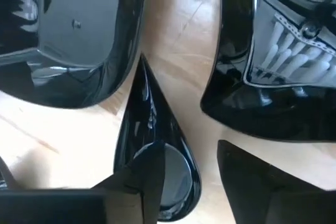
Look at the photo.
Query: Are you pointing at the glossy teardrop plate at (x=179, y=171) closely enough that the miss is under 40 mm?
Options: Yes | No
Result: Yes
